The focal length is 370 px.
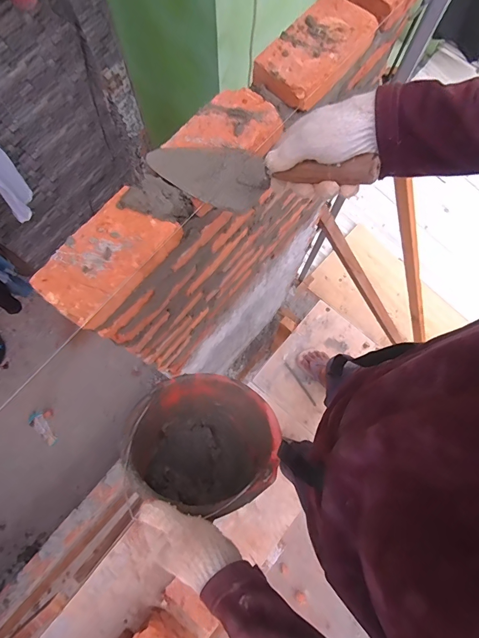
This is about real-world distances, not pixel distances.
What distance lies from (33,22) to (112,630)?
225.4cm

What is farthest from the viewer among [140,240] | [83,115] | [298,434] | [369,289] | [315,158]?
[83,115]

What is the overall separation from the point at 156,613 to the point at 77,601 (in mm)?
262

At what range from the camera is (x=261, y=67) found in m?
0.56

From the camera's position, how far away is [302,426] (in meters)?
1.27

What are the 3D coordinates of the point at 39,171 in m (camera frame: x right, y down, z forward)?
(-1.107, -0.817, 2.016)

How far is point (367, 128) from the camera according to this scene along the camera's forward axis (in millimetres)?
347

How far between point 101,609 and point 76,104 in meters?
2.23

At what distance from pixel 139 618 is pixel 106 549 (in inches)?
8.78

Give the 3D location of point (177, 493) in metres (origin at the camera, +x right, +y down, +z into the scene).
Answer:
(-0.102, 0.287, 0.599)

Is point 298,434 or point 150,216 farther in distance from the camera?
point 298,434

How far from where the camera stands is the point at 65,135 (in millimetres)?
2003

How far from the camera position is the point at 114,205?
1.604 feet

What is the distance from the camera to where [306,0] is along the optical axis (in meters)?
1.74

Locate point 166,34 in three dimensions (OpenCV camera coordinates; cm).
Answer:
(-29.4, -115.1, 147.5)

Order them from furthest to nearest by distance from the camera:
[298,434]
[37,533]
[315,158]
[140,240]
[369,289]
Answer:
[37,533] → [369,289] → [298,434] → [140,240] → [315,158]

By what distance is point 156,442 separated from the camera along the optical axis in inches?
24.88

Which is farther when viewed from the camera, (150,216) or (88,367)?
(88,367)

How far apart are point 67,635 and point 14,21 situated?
2.20 m

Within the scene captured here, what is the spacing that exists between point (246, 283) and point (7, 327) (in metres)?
2.17

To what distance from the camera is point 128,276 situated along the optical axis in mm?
475

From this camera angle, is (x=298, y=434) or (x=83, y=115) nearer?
(x=298, y=434)

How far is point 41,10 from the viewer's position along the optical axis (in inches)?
58.35
